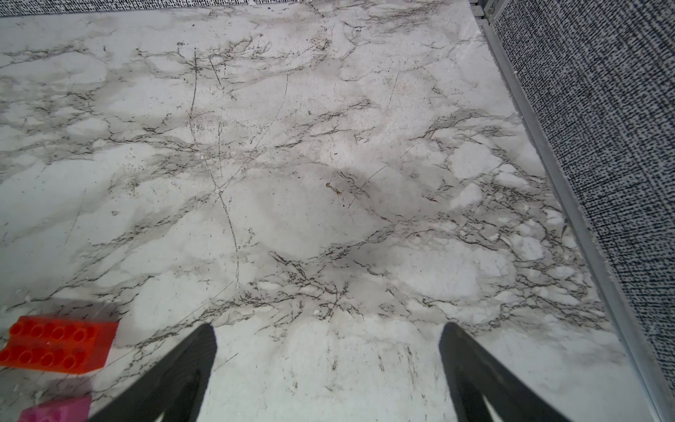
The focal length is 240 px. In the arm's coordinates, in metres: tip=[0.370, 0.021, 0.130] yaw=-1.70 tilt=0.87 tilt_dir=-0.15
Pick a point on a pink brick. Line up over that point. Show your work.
Pink brick: at (69, 409)
Going straight down, the gripper lands at: (326, 325)
Gap right in the picture: about -0.182 m
Gap up in the picture: about -0.052 m
Picture right, in the arm's axes = (cos(yaw), sin(yaw)) = (cos(-1.70), sin(-1.70)) = (-0.129, -0.992)
Picture up, in the arm's axes = (-sin(yaw), cos(yaw)) = (0.992, -0.129)
Move = gap right * picture right + gap up * picture up = -0.182 * (-0.129, -0.992) + (-0.052) * (0.992, -0.129) = (-0.028, 0.187) m
Goal = tip + move = (0.370, 0.021) + (-0.028, 0.187) = (0.342, 0.208) m
Length of the move = sqrt((-0.028)^2 + 0.187^2) = 0.189 m
Lined up to begin with (within 0.02 m)? 0.189 >= 0.02, so no
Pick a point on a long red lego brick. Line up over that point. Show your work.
Long red lego brick: at (52, 345)
Going straight down, the gripper lands at: (326, 325)
Gap right in the picture: about -0.206 m
Gap up in the picture: about -0.014 m
Picture right, in the arm's axes = (cos(yaw), sin(yaw)) = (cos(-1.70), sin(-1.70)) = (-0.129, -0.992)
Picture up, in the arm's axes = (-sin(yaw), cos(yaw)) = (0.992, -0.129)
Move = gap right * picture right + gap up * picture up = -0.206 * (-0.129, -0.992) + (-0.014) * (0.992, -0.129) = (0.013, 0.206) m
Goal = tip + move = (0.370, 0.021) + (0.013, 0.206) = (0.383, 0.227) m
Length of the move = sqrt(0.013^2 + 0.206^2) = 0.206 m
Lined up to begin with (within 0.02 m)? 0.206 >= 0.02, so no
